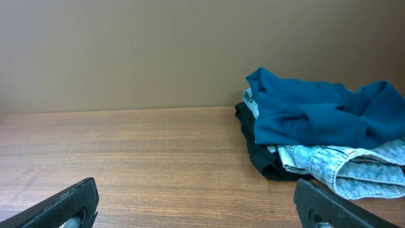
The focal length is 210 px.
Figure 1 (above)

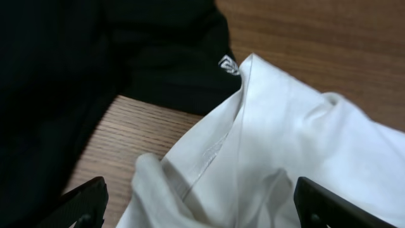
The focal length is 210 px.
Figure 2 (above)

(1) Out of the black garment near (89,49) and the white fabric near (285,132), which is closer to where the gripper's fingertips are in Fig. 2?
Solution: the white fabric
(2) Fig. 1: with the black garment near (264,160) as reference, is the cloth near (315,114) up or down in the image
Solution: up
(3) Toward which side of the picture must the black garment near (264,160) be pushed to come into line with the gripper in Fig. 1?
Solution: left
